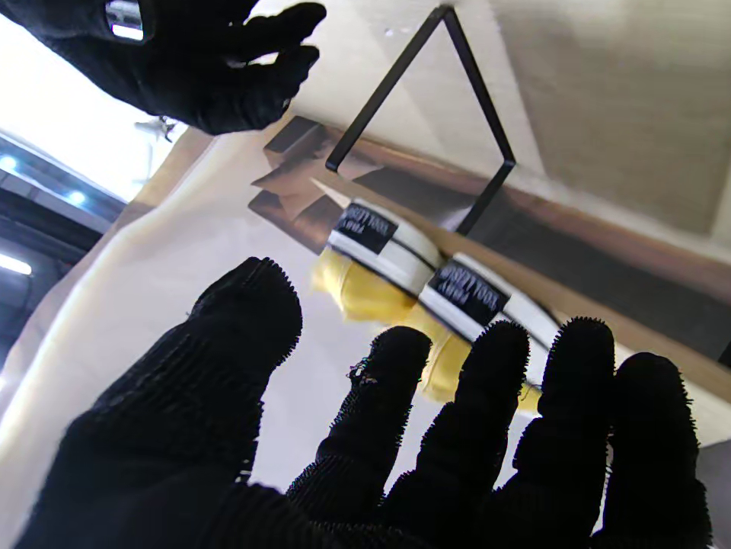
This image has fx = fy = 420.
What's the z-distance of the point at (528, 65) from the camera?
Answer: Maybe 12.5 in.
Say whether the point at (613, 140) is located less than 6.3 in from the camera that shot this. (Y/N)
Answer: N
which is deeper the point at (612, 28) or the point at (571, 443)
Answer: The point at (612, 28) is farther.
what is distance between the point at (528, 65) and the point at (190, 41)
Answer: Just about 9.3 in.
